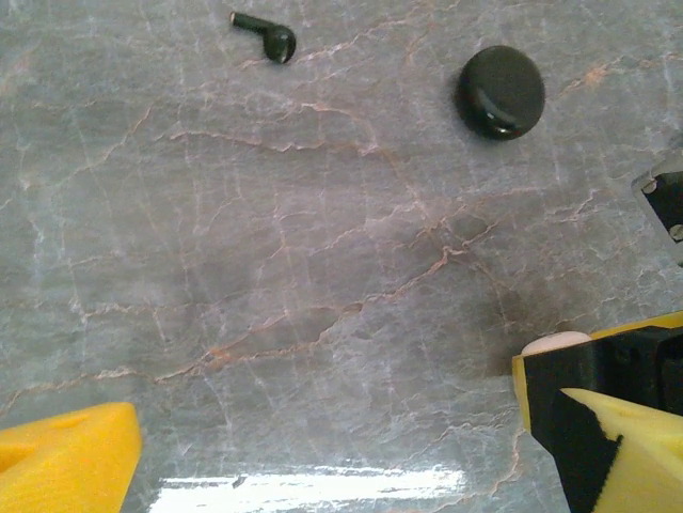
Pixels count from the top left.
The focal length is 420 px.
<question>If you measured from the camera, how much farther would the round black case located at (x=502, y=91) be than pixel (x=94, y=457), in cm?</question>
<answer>It's 13.8 cm farther away.</answer>
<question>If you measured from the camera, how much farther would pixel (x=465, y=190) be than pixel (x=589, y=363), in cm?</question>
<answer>It's 7.1 cm farther away.</answer>
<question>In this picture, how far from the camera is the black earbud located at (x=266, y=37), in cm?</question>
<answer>Somewhere near 19.6 cm.</answer>
